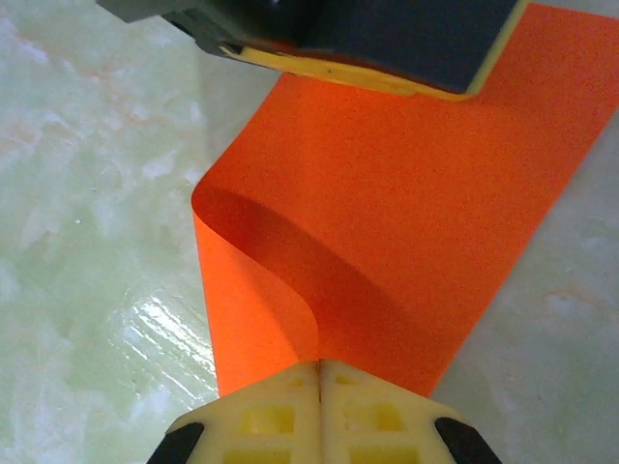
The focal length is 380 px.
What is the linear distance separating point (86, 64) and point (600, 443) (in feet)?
0.723

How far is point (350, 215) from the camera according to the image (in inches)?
4.78

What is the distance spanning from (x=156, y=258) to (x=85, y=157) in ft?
0.174

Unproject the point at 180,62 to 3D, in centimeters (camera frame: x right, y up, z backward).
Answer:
(-5.1, 6.6, -14.5)

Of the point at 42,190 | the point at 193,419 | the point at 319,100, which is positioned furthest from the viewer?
the point at 42,190

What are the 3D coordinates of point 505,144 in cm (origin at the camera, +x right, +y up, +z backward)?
(5.9, 2.7, -11.3)

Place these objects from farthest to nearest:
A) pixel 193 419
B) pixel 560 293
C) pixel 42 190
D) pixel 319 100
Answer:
pixel 42 190, pixel 319 100, pixel 560 293, pixel 193 419

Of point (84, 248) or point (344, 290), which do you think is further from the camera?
point (84, 248)

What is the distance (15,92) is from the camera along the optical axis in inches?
6.30

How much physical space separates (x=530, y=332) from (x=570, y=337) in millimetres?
10

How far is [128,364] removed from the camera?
0.134 metres

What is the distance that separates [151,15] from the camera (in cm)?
7.1

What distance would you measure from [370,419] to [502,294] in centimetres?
6.3

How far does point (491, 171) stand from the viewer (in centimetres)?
11.3

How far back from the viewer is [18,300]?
0.147 m

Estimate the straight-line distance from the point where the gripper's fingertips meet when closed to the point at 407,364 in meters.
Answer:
0.034

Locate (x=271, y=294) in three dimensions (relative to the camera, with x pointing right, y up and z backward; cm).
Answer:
(-1.3, -2.0, -12.2)

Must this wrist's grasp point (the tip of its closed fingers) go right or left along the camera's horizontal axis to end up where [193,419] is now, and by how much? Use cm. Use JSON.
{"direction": "left", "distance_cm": 2.3}

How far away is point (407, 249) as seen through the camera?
0.116 meters

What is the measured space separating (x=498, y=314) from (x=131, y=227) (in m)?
0.129

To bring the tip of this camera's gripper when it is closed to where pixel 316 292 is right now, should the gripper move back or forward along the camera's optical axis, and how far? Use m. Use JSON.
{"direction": "forward", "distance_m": 0.027}

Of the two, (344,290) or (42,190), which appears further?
(42,190)

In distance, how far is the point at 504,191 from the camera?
0.112m

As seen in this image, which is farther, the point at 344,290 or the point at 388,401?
the point at 344,290

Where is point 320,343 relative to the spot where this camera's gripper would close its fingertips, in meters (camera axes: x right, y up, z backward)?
(0.001, 0.002, -0.025)

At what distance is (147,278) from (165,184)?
3.5 cm

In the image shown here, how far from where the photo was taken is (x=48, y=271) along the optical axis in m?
0.146
